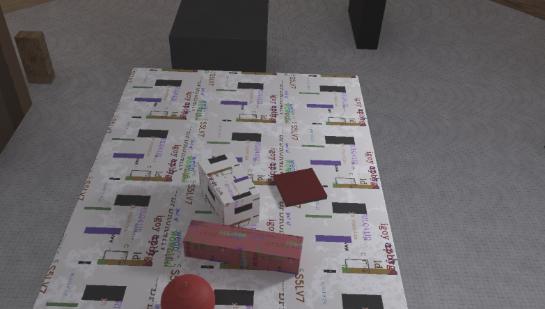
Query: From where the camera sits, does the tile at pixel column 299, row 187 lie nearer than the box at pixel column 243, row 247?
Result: Nope.
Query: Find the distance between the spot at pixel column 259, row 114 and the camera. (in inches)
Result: Around 46.0 inches.
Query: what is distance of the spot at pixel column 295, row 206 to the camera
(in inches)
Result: Around 37.4 inches.
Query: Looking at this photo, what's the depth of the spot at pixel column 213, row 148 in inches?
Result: Around 42.0 inches.
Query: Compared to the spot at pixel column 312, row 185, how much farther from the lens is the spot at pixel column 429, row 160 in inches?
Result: Around 54.7 inches.
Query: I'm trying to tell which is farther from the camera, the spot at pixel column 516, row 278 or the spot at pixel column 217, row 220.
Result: The spot at pixel column 516, row 278.
